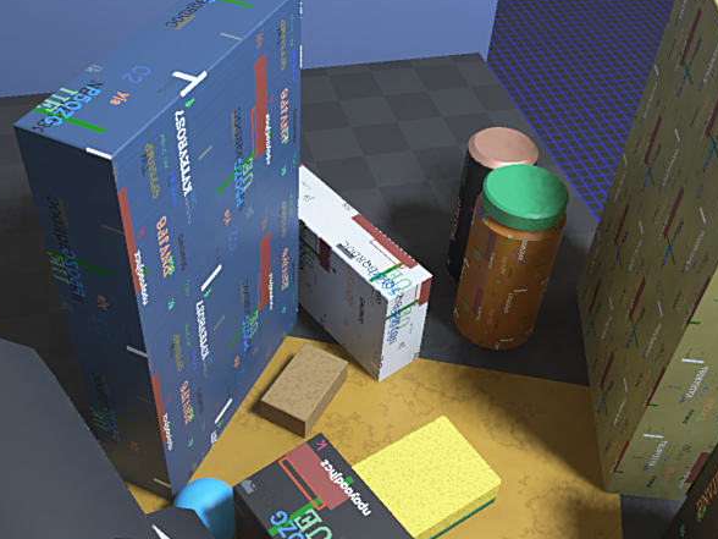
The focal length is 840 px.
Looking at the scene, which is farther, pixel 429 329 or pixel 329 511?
pixel 429 329

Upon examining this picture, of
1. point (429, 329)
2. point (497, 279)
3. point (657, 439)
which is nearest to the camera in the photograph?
point (657, 439)

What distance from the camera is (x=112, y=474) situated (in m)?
0.26

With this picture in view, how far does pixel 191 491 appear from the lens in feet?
1.68

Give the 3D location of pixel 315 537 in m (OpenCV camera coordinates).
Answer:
(-0.023, 0.144, 0.454)

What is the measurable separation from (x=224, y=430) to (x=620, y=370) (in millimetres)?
277

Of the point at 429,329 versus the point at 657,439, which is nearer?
the point at 657,439

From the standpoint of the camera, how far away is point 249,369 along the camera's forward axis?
60.3 cm

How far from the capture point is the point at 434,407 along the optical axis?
620 millimetres

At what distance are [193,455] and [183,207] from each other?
20.1 centimetres

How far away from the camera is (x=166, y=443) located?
1.664 feet

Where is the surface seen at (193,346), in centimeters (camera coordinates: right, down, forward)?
(-9.8, 4.6, 49.7)

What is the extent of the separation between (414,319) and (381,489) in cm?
12.9

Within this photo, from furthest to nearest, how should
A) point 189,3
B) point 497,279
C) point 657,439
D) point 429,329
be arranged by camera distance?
point 429,329, point 497,279, point 657,439, point 189,3

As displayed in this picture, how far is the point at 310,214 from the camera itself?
626 mm

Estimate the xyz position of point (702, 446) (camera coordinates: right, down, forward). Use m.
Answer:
(0.216, 0.111, 0.531)

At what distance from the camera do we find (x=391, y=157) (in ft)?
2.74

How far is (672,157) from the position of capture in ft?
1.67

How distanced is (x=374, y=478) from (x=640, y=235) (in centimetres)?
23.6

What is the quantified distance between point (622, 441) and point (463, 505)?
11.3 cm

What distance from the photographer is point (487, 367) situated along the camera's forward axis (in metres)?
0.65

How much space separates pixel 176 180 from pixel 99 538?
22.1 centimetres

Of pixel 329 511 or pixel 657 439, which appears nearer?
pixel 329 511
